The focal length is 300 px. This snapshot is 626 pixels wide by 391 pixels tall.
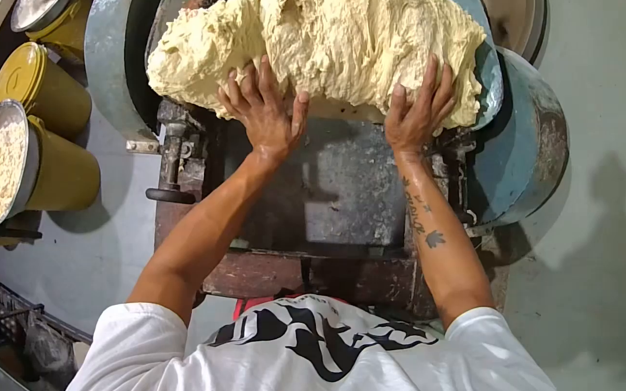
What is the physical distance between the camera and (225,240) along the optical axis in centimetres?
40.2

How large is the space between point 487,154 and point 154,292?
2.320 feet

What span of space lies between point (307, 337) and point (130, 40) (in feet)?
1.746

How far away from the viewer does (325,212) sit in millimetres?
1037

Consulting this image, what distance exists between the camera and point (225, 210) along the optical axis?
0.399 metres

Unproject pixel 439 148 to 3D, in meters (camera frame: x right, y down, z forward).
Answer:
(0.281, -0.099, 0.611)

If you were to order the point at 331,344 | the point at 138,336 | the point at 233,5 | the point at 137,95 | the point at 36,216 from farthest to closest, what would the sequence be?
the point at 36,216
the point at 137,95
the point at 233,5
the point at 331,344
the point at 138,336

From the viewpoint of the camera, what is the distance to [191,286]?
344 mm

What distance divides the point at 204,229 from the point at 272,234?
65.4 cm

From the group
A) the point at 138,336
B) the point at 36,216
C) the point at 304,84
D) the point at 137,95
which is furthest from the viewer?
the point at 36,216

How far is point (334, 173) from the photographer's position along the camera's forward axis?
3.347 feet

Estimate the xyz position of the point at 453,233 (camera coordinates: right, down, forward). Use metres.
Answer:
(0.200, 0.056, 0.387)

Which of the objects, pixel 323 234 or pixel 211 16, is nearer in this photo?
pixel 211 16

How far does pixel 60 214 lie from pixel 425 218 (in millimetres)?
1964

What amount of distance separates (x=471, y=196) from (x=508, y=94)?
275mm

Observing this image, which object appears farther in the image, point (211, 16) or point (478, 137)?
point (478, 137)

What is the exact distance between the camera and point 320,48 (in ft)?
1.273

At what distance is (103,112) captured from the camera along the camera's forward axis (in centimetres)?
48.7

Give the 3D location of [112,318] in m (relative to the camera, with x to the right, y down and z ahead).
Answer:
(-0.195, 0.129, 0.228)

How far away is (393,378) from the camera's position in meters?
0.195

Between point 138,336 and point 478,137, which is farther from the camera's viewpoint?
point 478,137

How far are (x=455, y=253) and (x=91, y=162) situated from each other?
5.403 ft

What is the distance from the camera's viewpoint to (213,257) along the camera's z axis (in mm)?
384
